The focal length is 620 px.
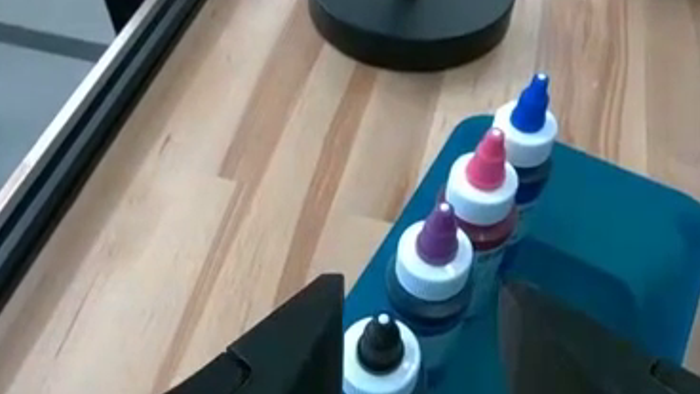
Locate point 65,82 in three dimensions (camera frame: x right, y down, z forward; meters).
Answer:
(-0.753, -0.303, 1.665)

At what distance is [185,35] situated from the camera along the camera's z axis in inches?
17.27

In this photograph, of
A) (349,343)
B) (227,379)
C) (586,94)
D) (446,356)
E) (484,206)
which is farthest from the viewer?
(586,94)

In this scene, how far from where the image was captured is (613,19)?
45.7cm

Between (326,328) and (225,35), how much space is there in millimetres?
389

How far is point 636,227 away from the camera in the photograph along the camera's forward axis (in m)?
0.295

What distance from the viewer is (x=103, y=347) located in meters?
0.301

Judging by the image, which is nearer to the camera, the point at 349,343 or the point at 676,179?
the point at 349,343

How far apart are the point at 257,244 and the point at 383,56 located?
16.0 cm

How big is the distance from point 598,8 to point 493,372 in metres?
0.311

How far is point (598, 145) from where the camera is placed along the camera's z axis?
1.251ft

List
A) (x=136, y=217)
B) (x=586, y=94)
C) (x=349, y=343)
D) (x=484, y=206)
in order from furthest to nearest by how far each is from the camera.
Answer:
1. (x=586, y=94)
2. (x=136, y=217)
3. (x=484, y=206)
4. (x=349, y=343)

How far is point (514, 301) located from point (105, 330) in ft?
0.855

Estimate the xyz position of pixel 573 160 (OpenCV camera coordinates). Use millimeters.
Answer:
(107, -17, 290)

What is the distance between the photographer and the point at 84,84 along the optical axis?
1.295 feet

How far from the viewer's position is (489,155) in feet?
0.762

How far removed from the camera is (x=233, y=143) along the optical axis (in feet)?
1.247

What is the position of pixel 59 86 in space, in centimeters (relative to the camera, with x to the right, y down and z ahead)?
(-76.4, -29.1, 165.4)

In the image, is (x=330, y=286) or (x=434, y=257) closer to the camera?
(x=330, y=286)

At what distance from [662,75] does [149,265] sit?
1.177 ft

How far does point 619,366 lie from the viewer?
0.072m

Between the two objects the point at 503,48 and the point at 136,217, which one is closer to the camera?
the point at 136,217

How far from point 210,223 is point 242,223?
1.8 cm
